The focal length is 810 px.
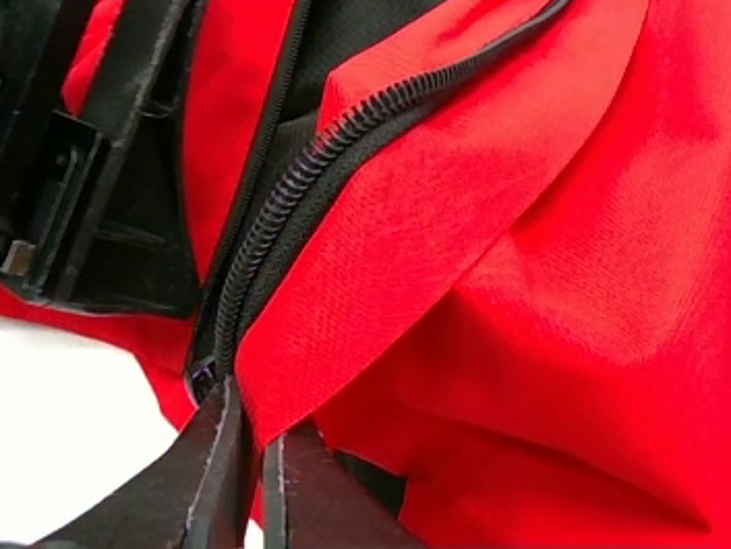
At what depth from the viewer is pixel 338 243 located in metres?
0.134

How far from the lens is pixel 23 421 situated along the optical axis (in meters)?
0.309

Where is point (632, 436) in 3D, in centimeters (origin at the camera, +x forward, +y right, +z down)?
(16.0, 5.1, 3.1)

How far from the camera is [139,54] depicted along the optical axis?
0.214 metres

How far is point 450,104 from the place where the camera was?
0.160m

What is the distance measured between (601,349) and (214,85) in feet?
0.650

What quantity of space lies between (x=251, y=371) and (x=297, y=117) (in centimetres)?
18.9

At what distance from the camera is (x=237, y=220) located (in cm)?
29.7

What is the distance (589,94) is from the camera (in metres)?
0.176

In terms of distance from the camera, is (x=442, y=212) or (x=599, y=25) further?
(x=599, y=25)

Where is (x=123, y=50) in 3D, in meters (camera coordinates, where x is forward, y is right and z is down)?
(0.216, -0.065, -0.060)

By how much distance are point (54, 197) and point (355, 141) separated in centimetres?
10.2

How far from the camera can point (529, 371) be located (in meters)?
0.160

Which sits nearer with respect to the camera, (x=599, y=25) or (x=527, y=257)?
(x=527, y=257)

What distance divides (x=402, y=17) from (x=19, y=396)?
0.210 m

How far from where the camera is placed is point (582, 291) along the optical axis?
162 millimetres

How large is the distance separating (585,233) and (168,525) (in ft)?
0.377

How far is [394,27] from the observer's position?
0.987 feet

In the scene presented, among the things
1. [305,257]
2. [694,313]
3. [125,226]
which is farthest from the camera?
[125,226]

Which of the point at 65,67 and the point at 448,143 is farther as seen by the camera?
the point at 65,67

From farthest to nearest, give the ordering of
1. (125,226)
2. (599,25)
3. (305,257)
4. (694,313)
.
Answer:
(125,226) → (599,25) → (694,313) → (305,257)

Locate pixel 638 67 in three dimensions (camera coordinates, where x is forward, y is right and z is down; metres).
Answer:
(0.194, 0.062, -0.047)

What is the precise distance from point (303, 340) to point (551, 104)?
78 mm
